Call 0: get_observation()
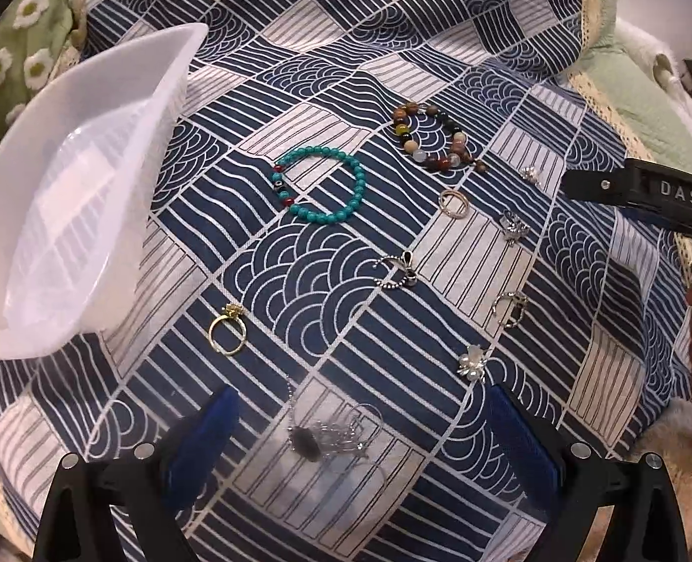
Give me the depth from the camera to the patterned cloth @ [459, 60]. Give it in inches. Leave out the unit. 11
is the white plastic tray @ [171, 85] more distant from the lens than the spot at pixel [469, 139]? no
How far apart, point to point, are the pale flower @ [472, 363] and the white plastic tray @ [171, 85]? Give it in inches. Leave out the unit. 9
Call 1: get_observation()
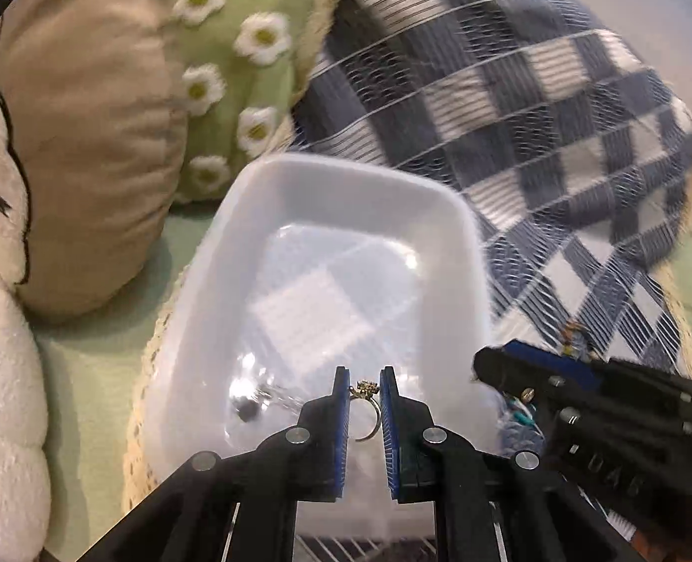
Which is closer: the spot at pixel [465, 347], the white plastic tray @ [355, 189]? spot at pixel [465, 347]
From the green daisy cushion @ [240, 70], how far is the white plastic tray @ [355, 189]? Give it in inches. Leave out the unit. 6
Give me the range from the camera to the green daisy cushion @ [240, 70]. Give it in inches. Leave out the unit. 8
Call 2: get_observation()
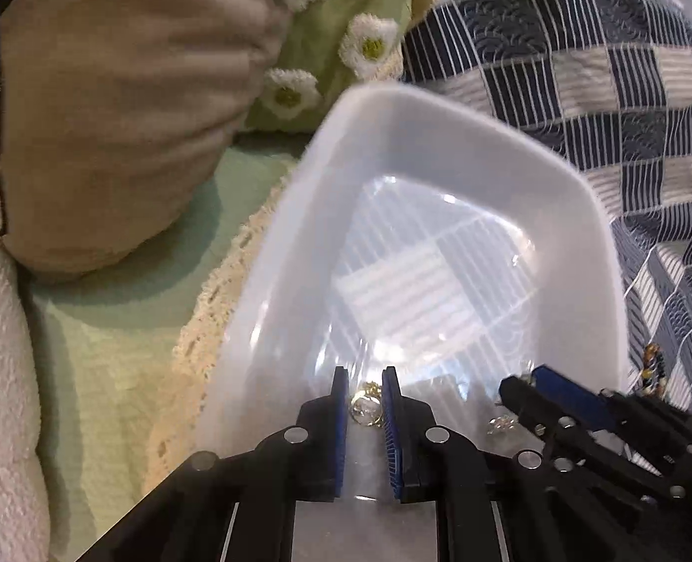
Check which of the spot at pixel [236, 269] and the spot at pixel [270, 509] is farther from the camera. spot at pixel [236, 269]
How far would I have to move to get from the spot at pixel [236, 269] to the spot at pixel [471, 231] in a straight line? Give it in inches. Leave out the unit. 7
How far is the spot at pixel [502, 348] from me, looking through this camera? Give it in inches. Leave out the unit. 7
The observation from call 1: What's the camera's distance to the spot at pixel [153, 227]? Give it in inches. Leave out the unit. 7
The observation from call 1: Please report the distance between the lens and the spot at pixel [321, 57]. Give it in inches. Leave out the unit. 11
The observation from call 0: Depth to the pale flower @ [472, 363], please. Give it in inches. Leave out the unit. 6
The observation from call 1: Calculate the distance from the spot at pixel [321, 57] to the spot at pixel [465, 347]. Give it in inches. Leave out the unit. 13
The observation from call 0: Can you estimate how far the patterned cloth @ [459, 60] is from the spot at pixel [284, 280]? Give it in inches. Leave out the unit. 14
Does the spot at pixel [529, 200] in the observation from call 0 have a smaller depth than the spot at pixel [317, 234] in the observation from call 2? no
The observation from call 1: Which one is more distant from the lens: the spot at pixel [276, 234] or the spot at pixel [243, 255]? spot at pixel [276, 234]
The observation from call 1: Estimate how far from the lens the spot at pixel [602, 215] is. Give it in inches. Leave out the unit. 14
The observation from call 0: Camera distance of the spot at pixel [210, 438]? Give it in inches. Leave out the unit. 3
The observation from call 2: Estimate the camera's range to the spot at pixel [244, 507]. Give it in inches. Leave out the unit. 2
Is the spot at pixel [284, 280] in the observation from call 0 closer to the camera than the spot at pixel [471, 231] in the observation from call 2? yes
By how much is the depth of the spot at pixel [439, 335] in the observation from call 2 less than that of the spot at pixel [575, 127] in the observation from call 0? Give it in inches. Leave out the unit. 2
